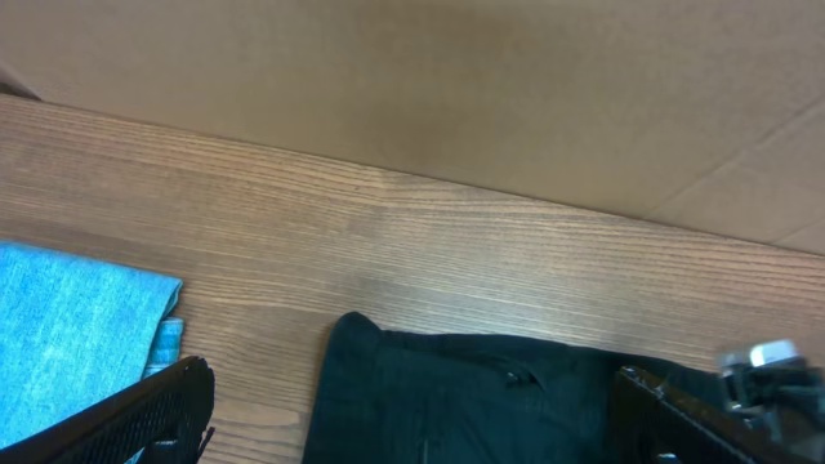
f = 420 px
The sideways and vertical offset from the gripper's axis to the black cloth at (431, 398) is 1.5 centimetres right and 21.7 centimetres down.
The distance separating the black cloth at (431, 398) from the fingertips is 29.1 centimetres.
